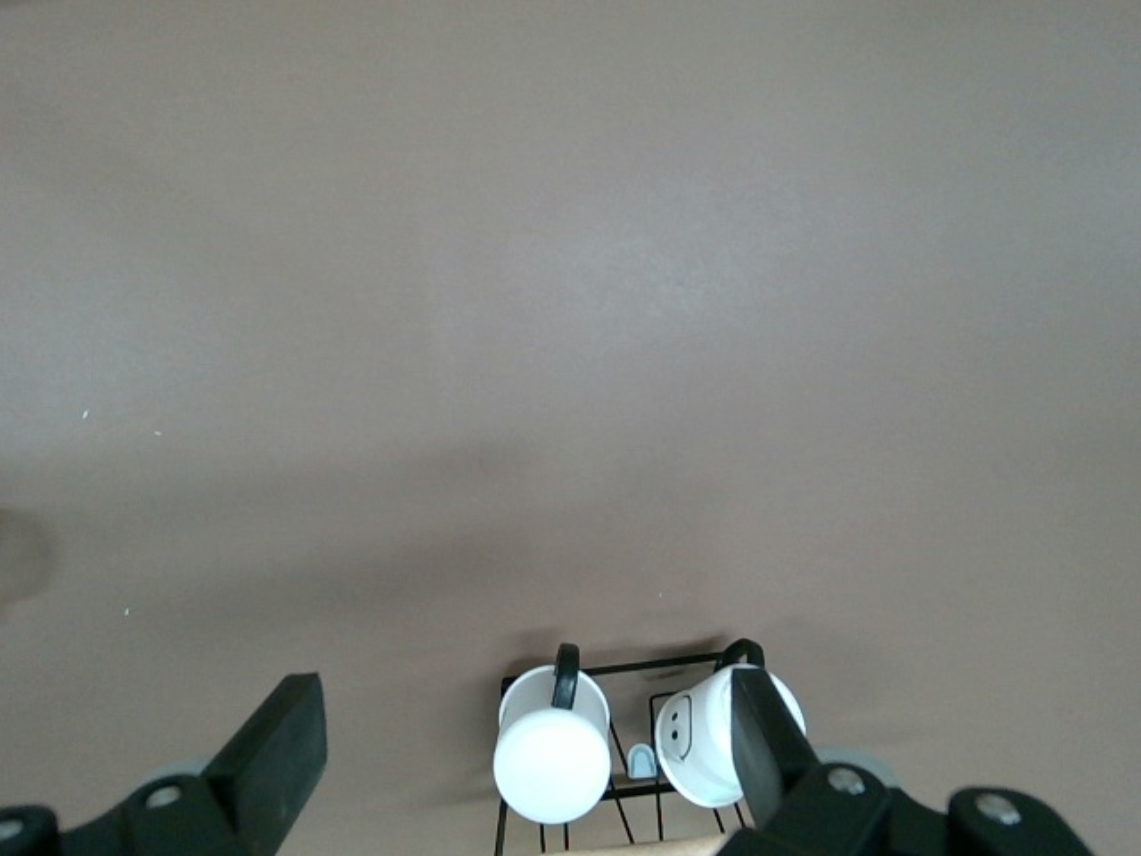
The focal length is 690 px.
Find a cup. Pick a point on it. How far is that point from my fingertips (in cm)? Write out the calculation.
Where the fingertips would meet: at (529, 682), depth ≈ 16.4 cm
Cup: at (553, 748), depth ≈ 50.7 cm
Ahead = object depth - fingertip depth = 50.7 - 16.4 = 34.3 cm
Right of the fingertips ≈ -0.5 cm
Down from the fingertips ≈ 17.4 cm
Straight-line distance = √(ahead² + right² + down²) = √(34.3² + (-0.5)² + 17.4²) = 38.5 cm
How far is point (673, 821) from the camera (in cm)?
62.7
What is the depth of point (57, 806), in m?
0.654
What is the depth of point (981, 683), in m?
0.665
